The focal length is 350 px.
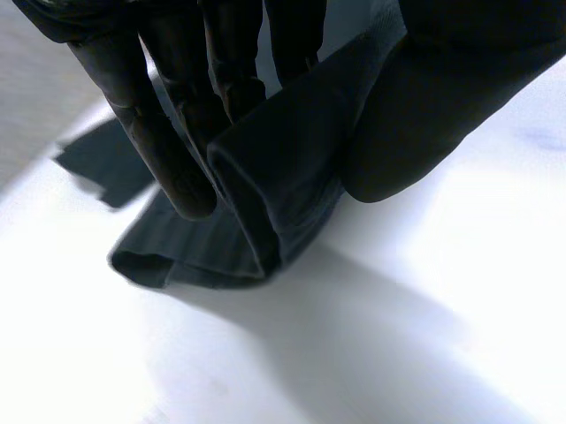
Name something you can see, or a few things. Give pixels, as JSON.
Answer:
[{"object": "cloth", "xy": [266, 202]}]

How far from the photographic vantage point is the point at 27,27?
455 millimetres
